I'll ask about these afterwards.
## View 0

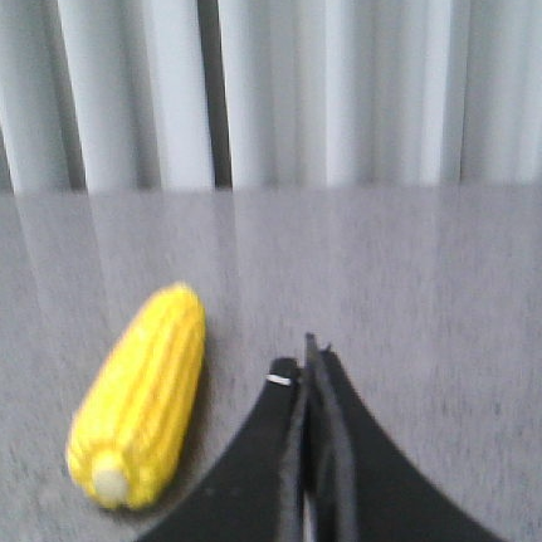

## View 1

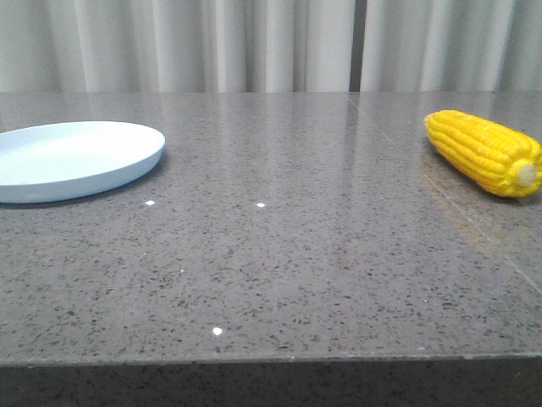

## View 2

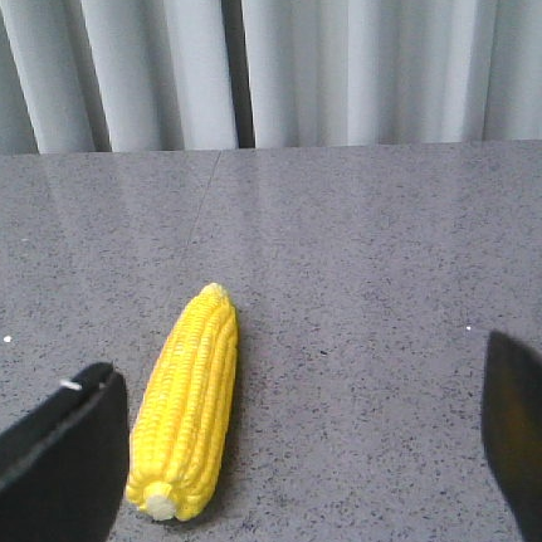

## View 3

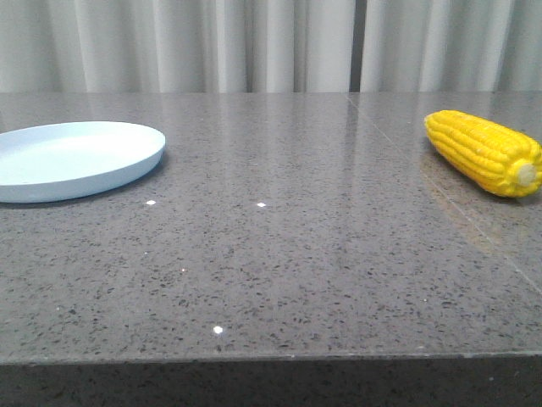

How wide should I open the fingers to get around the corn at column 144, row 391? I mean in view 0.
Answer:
5.2 centimeters
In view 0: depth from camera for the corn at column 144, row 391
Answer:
29.4 centimeters
